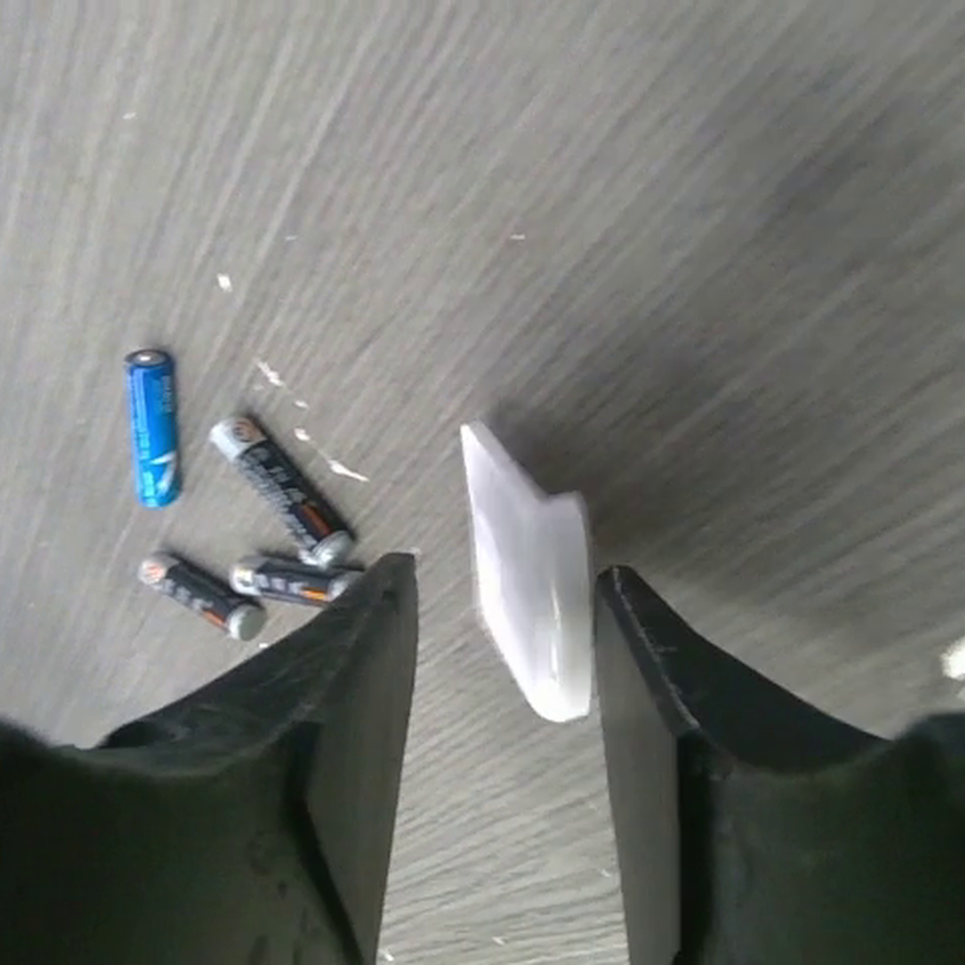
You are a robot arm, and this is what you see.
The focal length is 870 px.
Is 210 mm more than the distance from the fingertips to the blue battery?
Yes.
